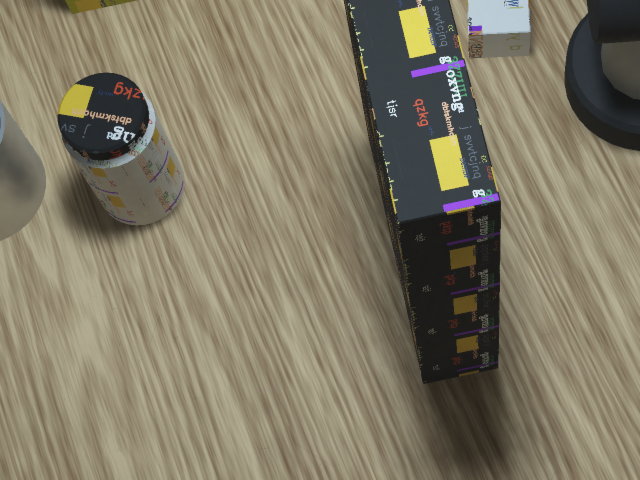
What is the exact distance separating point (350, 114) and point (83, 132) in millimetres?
218

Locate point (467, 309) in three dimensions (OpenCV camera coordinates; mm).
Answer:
(88, 41, 856)

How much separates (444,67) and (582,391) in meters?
0.32

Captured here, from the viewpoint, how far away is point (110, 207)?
3.362 ft

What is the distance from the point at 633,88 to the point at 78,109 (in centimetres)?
38.1

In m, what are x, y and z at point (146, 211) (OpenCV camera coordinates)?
(-0.124, -0.020, 1.025)

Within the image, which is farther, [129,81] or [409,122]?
[129,81]

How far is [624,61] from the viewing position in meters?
0.97

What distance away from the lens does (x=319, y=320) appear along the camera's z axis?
1.01 m

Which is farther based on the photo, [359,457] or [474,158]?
[359,457]

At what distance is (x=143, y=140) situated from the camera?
0.95m

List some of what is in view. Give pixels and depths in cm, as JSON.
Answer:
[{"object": "box", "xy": [432, 180], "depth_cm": 72.2}]

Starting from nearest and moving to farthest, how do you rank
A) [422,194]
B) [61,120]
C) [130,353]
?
[422,194] < [61,120] < [130,353]

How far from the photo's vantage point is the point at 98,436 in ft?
3.27

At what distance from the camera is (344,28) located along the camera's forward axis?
1094mm

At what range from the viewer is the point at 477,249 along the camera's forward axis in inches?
30.24

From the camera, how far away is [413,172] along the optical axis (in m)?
0.72

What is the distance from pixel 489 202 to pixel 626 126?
32.1 centimetres
